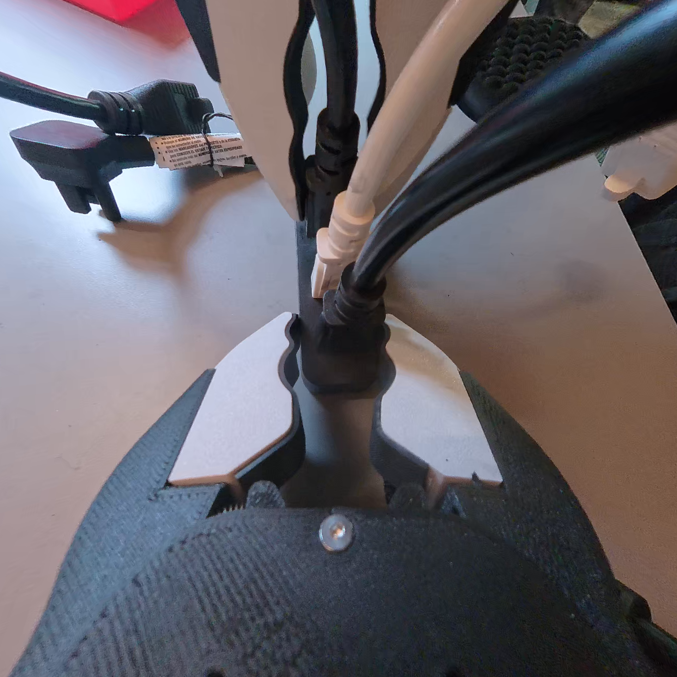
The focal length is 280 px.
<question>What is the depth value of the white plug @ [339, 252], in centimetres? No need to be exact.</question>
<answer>That's 11 centimetres.</answer>
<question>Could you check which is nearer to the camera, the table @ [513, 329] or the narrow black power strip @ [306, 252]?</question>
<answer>I'd say the narrow black power strip.</answer>
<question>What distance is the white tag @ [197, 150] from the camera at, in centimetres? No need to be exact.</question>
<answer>It's about 17 centimetres away.</answer>
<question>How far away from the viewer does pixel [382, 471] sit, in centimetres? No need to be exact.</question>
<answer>8 centimetres.</answer>
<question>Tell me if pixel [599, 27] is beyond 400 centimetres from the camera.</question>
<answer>No.</answer>
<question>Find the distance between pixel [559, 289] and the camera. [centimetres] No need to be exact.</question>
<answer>Its depth is about 19 centimetres.</answer>
